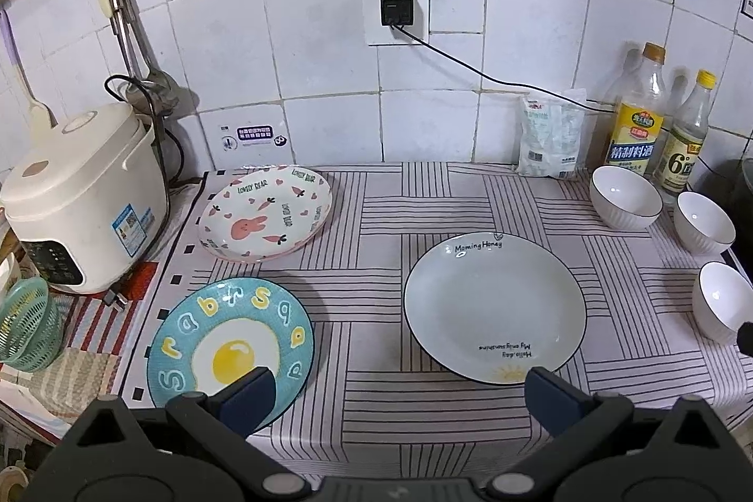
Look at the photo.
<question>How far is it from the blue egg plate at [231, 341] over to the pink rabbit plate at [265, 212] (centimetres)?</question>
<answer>Approximately 24.1 cm</answer>
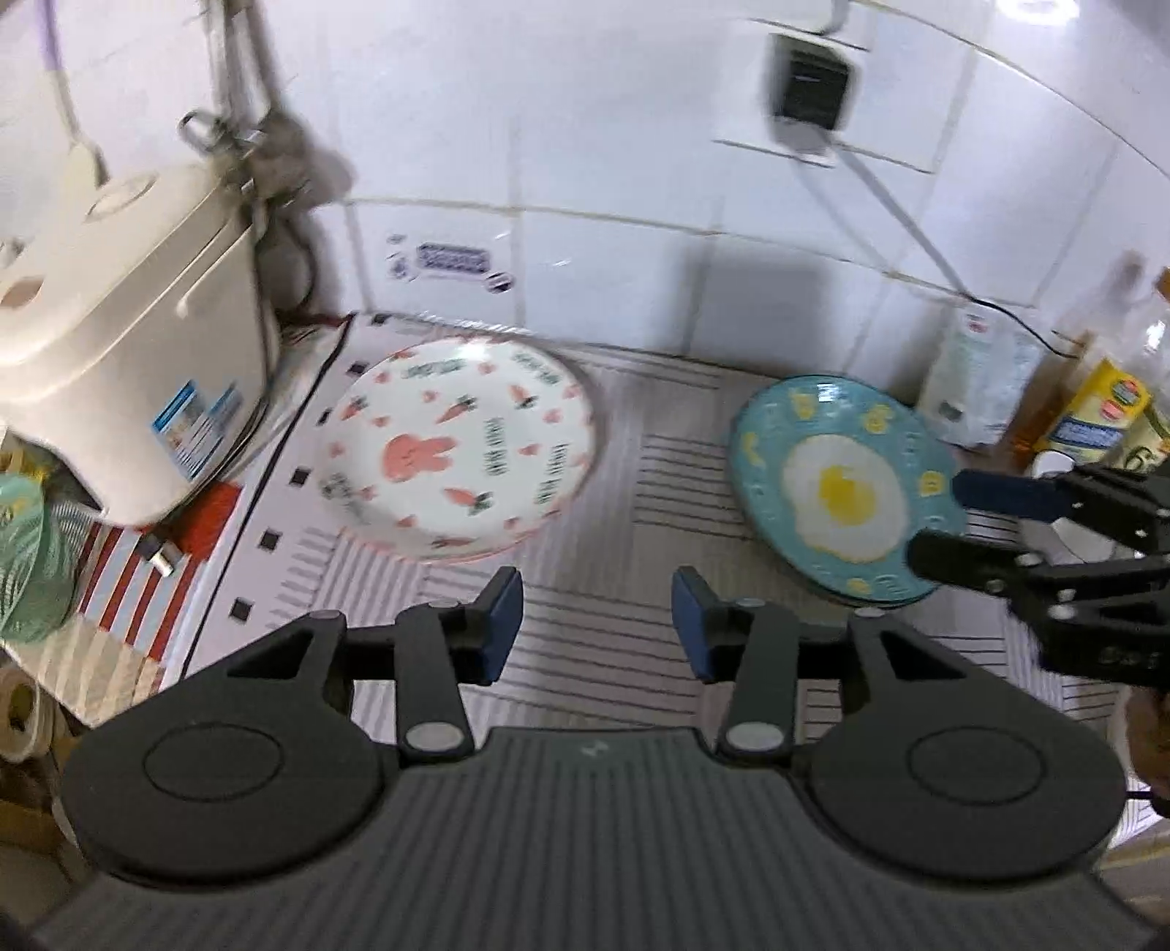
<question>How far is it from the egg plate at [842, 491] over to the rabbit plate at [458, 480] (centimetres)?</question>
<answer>Approximately 31.6 cm</answer>
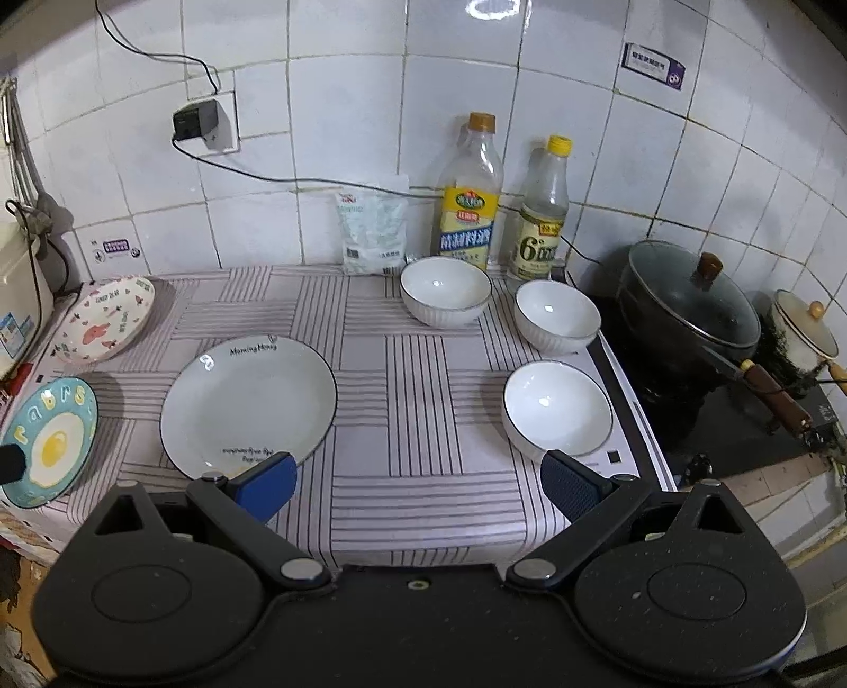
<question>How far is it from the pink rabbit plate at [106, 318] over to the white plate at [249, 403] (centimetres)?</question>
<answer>Approximately 37.4 cm</answer>
